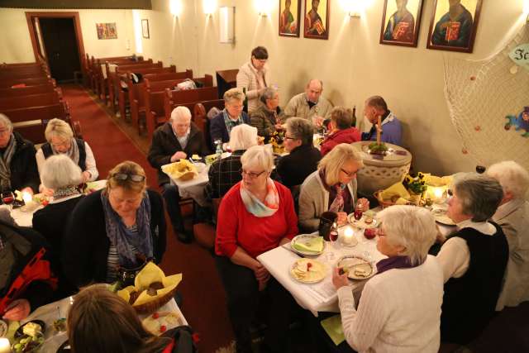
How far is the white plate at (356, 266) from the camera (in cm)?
216.8
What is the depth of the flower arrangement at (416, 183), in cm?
298.0
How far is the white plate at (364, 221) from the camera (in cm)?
260.5
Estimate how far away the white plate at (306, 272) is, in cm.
210.7
